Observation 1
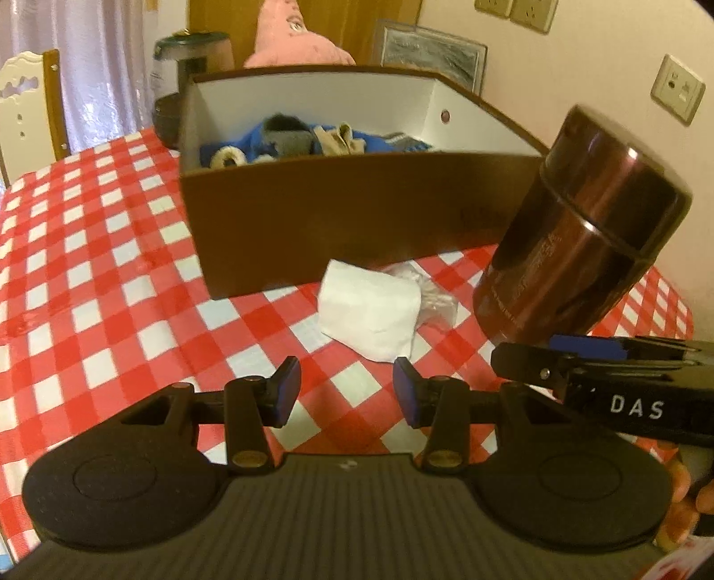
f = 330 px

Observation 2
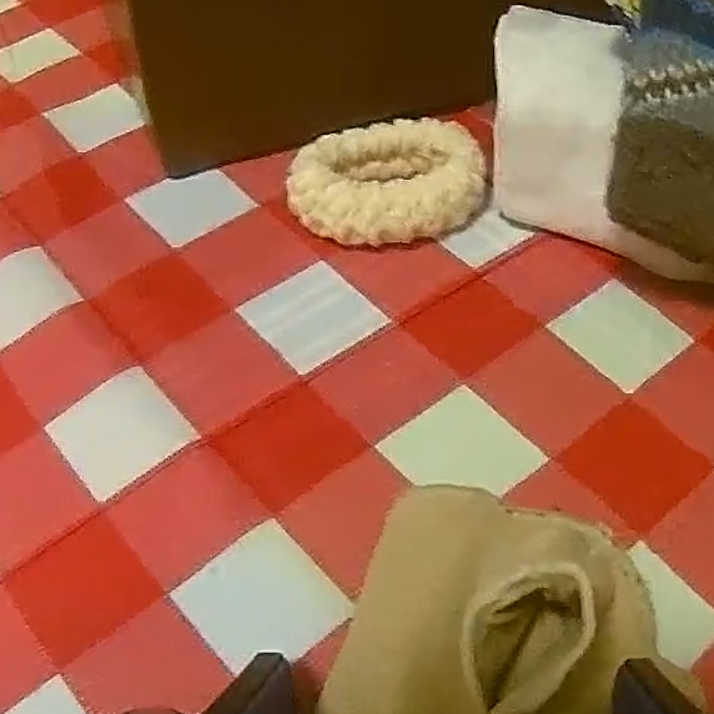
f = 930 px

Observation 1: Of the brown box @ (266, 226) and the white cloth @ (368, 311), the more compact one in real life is the white cloth.
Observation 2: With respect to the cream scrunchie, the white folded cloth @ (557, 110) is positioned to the right in the frame.
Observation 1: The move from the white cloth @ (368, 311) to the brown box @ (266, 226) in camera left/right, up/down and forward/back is 3 in to the left, 2 in up and 1 in back.
